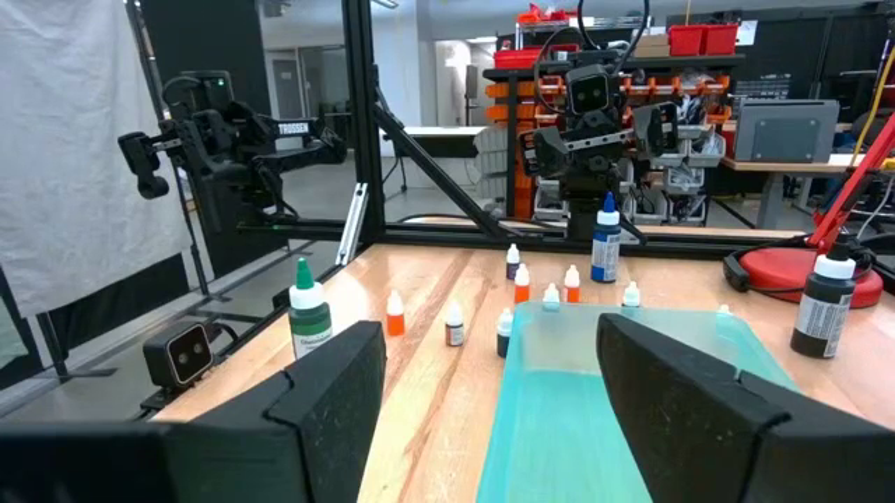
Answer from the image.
Operator: Sharing only one half of the picture, left or right, which half would mostly show the small dark bottle at column 825, row 305?
Robot: right
Operator: To line the small dark bottle at column 825, row 305 up horizontally with the white cap at column 632, row 294 in the image, which way should it not slide, right or left?
Robot: right
Operator: If the image is rotated 180 degrees, which side of the white cap at column 632, row 294 does the small orange bottle at column 396, row 306 end up on: right or left?
Robot: right
